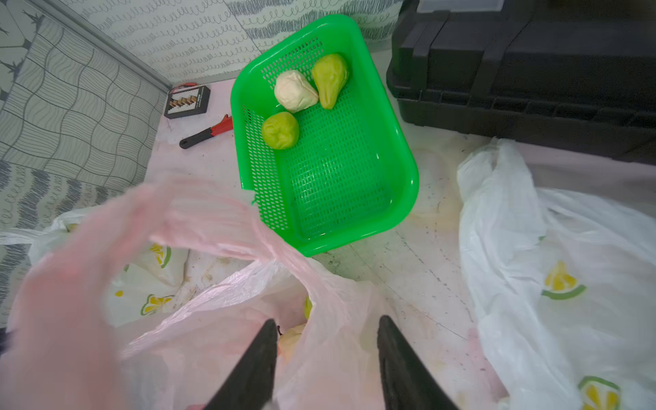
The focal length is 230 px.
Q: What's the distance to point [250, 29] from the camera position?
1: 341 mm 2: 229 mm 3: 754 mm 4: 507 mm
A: 4: 507 mm
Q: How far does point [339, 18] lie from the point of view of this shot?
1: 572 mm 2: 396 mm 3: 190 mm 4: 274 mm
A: 2: 396 mm
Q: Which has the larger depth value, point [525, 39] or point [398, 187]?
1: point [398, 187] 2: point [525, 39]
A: 1: point [398, 187]
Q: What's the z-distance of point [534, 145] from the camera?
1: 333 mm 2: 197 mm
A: 1: 333 mm
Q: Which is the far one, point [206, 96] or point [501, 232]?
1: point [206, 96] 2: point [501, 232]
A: 1: point [206, 96]
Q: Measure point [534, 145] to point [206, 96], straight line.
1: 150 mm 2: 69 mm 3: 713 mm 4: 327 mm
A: 3: 713 mm
